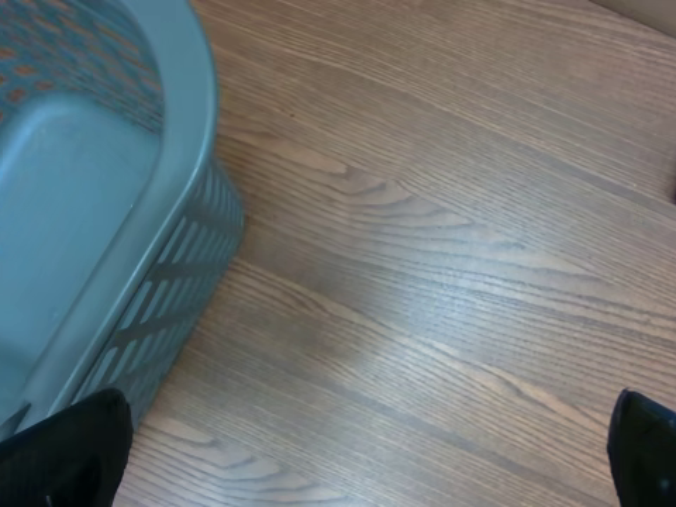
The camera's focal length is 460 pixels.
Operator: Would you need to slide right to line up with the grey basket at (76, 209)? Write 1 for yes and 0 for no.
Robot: 0
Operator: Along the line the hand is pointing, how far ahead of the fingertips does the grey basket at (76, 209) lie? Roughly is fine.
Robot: To be level with the grey basket at (76, 209), the gripper must still advance 34 centimeters.
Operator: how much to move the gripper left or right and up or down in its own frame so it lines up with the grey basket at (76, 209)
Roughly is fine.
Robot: To center the grey basket at (76, 209) on the tool axis, the gripper moves 28 centimeters left and 8 centimeters down.
